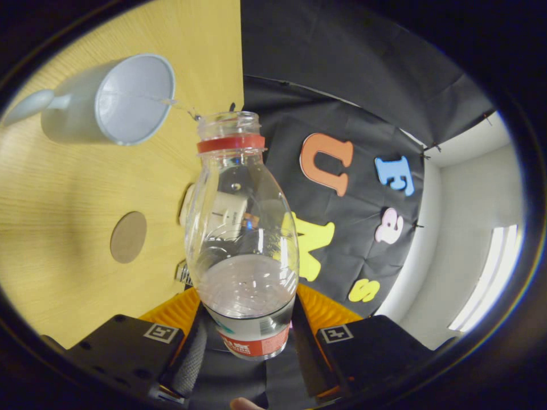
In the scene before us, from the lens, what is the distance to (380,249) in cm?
99.4

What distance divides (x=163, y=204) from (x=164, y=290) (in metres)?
0.392

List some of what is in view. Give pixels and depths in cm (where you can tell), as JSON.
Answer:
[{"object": "bottle", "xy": [243, 228], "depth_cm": 8.0}, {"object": "round brown coaster", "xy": [129, 237], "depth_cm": 27.4}, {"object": "pale cup", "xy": [108, 102]}, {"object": "light wooden table", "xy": [51, 228]}, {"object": "thin clear stream", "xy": [177, 103]}]

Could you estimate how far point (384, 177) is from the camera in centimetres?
99.8

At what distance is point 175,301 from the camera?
9.4 cm

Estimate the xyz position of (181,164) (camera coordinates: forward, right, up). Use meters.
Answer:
(0.422, -0.229, 0.120)

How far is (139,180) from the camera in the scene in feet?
0.893

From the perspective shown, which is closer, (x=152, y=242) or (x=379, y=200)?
(x=152, y=242)

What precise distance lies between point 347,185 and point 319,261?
1.529 feet

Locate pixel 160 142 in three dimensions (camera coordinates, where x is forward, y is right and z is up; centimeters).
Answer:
(30.4, -21.9, 14.7)

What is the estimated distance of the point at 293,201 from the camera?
2.775 ft

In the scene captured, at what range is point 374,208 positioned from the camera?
0.972 meters

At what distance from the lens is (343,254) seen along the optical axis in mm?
920

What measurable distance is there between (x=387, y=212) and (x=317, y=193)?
0.516 m

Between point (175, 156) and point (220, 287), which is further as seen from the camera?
point (175, 156)

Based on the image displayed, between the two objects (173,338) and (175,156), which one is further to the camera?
(175,156)

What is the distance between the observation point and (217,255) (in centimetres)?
8.0

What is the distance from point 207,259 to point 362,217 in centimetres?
101.7
